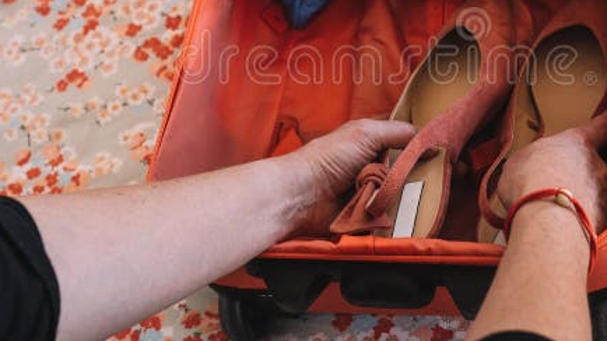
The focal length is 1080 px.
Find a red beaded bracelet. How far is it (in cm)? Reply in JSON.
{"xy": [564, 203], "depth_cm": 68.9}
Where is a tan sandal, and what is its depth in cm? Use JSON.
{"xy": [561, 84], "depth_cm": 87.2}
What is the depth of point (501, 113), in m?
0.891
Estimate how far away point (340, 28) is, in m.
0.944
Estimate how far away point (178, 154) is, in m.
0.801
